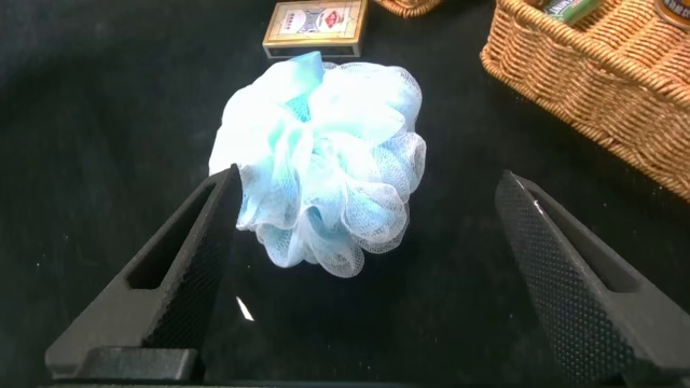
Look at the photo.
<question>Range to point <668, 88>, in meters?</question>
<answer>about 0.194 meters</answer>
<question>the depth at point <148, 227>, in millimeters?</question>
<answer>about 296 millimeters</answer>
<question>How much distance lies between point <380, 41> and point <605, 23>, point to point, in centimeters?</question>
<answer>about 19.3 centimeters</answer>
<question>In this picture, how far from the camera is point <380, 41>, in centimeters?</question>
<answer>about 34.0 centimeters</answer>
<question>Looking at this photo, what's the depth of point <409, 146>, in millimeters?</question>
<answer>about 199 millimeters</answer>
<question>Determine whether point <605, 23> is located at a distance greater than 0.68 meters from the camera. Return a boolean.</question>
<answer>false</answer>
